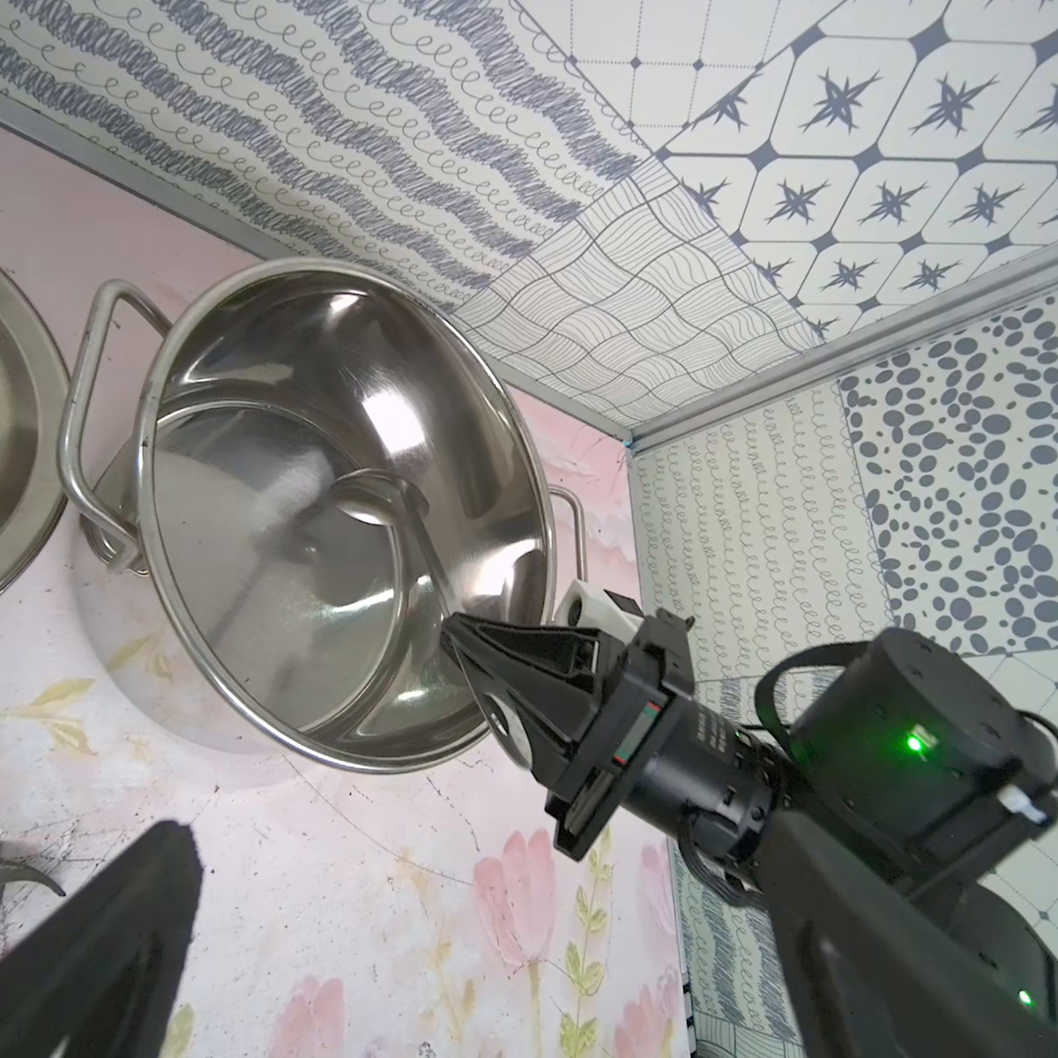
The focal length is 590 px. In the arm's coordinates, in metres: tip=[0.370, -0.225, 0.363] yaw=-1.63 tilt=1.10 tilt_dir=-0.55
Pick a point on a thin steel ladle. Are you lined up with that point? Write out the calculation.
Thin steel ladle: pixel (428, 551)
Going straight down, the gripper lands at: (60, 825)
Offset right in the picture ~ 0.204 m
Offset up in the picture ~ 0.188 m
Picture right, in the arm's axes = (cos(yaw), sin(yaw)) = (cos(-1.63), sin(-1.63)) = (-0.059, -0.998)
Picture up, in the arm's axes = (-sin(yaw), cos(yaw)) = (0.998, -0.059)
Move = offset right * picture right + offset up * picture up = 0.204 * (-0.059, -0.998) + 0.188 * (0.998, -0.059) = (0.176, -0.215) m
New position = tip + move = (0.370, -0.225) + (0.176, -0.215) = (0.546, -0.440) m
Distance to move = sqrt(0.176**2 + (-0.215)**2) = 0.278 m
Lined up (within 0.02 m)? 0.278 >= 0.02, so no
